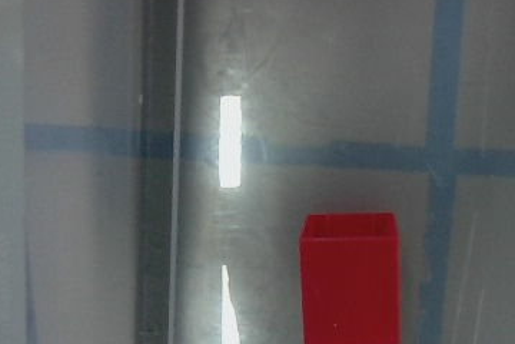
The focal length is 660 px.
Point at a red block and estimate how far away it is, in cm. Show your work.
Position in the image: (351, 301)
Edges: (302, 305), (399, 303)
Apparent span = √((399 − 302)² + (305 − 303)²) = 97 px
Real span ≈ 3.0 cm
Depth = focal length × real span ÷ apparent span = 660 × 3.0 ÷ 97 = 20.4 cm
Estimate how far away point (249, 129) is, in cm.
23.2
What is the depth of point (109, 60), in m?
0.210
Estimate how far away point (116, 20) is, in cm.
21.1
